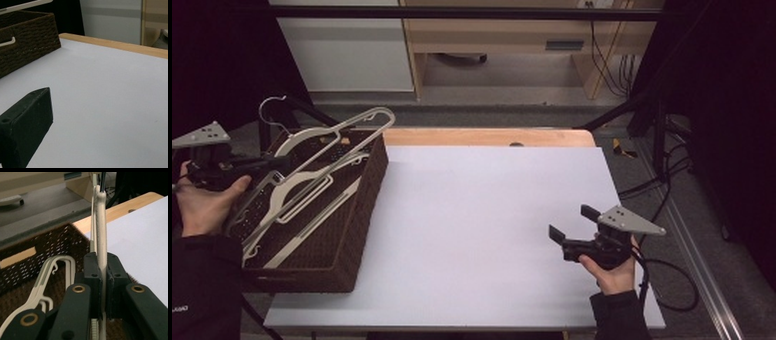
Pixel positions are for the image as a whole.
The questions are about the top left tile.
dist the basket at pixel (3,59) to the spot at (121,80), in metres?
Roughly 0.331m.
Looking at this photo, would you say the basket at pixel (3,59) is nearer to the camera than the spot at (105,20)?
Yes.
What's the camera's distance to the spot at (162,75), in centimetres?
Roughly 34.5cm.
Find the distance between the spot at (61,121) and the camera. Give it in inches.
Roughly 11.7in.
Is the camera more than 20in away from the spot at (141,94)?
No.
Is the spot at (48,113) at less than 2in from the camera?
No.
